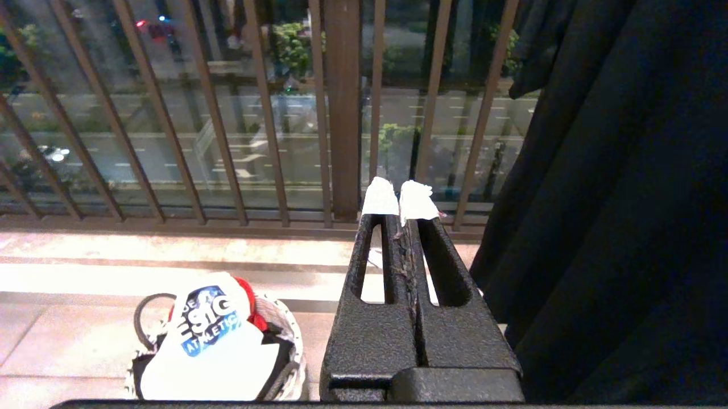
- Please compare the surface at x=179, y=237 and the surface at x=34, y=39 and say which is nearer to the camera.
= surface at x=34, y=39
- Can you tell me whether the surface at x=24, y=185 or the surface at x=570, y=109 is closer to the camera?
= surface at x=570, y=109
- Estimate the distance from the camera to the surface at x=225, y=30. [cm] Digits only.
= 78
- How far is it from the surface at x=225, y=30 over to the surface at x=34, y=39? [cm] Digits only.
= 42
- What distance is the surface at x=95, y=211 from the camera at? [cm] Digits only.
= 116
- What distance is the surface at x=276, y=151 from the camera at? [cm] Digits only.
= 98
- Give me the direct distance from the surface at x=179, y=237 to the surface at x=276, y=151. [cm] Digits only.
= 47
